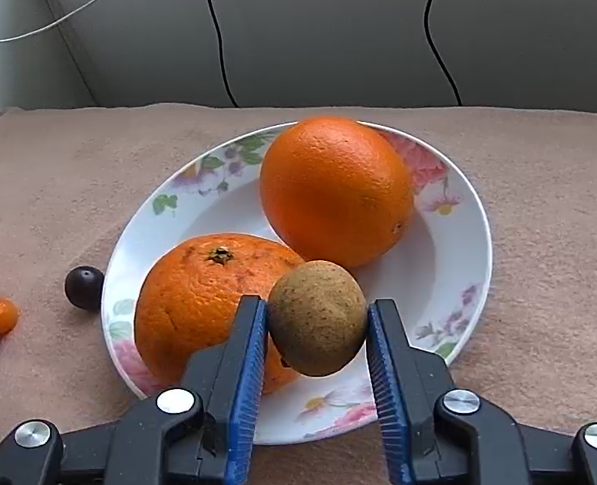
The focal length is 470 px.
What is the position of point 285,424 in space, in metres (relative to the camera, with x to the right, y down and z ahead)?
(-0.005, 0.065, 0.159)

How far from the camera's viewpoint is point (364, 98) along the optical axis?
0.465 metres

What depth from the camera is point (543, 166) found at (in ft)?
0.800

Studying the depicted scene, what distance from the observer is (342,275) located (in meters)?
0.122

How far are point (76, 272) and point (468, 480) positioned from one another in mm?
238

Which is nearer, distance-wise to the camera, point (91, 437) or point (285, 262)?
point (91, 437)

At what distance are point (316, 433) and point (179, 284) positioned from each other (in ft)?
0.223

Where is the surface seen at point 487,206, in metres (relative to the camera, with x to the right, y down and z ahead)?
(0.100, -0.018, 0.236)

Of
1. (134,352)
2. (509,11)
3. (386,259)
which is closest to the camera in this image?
(134,352)

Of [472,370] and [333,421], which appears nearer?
[333,421]

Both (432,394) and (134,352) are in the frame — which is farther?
(134,352)

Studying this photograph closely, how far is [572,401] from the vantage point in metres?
0.159

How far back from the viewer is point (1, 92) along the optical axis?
0.488 metres

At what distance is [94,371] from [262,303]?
151 millimetres

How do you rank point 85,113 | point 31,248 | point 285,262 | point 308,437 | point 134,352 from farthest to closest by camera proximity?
point 85,113 → point 31,248 → point 134,352 → point 285,262 → point 308,437

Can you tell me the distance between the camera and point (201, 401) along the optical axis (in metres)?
0.084

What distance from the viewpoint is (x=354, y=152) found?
0.190 metres

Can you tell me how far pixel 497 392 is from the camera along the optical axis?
17.2 cm

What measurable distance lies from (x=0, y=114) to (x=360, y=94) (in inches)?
17.04

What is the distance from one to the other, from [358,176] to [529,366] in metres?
0.107

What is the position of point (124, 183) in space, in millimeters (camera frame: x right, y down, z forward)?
(-125, -40, 323)

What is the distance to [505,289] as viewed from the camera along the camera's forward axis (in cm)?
20.2

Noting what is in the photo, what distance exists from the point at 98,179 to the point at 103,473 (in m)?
0.306
